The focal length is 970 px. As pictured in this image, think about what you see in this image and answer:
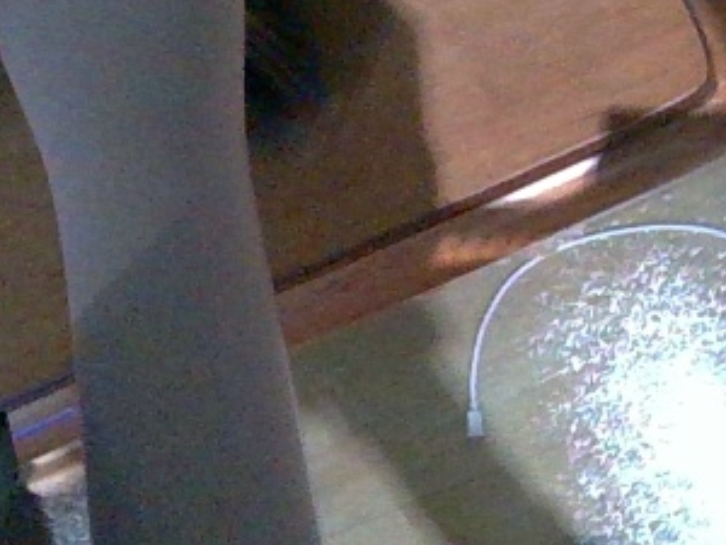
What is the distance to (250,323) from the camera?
0.380ft

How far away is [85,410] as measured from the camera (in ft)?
0.364

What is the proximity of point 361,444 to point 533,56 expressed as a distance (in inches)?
23.12

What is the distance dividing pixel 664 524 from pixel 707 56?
0.591m

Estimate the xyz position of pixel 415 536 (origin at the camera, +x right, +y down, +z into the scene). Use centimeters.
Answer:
(3.8, 19.6, 72.9)

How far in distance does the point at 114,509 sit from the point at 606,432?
0.634 meters

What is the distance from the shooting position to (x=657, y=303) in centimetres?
69.5

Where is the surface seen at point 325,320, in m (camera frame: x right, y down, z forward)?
(-0.007, 0.009, 0.184)

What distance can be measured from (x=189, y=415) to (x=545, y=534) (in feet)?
2.118

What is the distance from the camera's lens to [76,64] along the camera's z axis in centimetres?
12.0

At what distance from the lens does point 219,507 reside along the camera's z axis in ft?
0.339

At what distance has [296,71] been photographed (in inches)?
7.07

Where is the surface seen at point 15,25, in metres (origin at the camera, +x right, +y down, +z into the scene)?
(-0.046, -0.033, 0.125)

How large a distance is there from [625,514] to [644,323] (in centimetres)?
13.6

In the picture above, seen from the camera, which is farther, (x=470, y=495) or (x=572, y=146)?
(x=470, y=495)

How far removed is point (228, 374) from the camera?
0.110 meters

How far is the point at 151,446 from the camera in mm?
105

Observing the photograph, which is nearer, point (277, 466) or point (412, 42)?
point (277, 466)

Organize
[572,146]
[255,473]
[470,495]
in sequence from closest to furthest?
[255,473] → [572,146] → [470,495]

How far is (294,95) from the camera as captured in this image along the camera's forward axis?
0.180 m

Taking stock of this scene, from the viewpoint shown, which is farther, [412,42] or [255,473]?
[412,42]

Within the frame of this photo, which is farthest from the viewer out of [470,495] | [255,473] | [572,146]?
[470,495]
